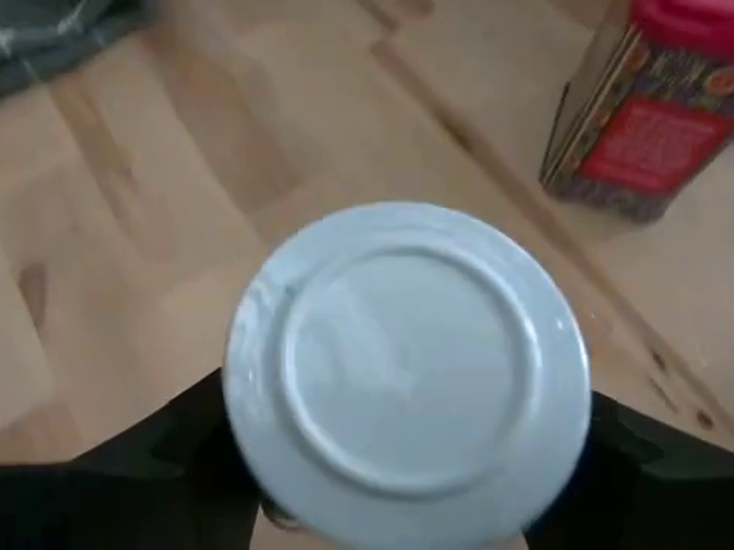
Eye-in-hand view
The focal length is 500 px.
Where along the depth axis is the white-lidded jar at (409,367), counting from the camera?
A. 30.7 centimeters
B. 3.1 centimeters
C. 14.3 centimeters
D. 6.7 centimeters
D
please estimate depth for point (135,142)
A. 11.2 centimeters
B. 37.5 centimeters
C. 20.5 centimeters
C
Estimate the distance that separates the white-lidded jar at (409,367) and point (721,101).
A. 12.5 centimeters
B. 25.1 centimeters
A
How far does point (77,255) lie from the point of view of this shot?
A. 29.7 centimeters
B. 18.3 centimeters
B
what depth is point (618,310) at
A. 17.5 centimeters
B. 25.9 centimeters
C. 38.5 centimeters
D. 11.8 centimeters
A
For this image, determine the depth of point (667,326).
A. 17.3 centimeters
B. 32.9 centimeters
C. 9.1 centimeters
A
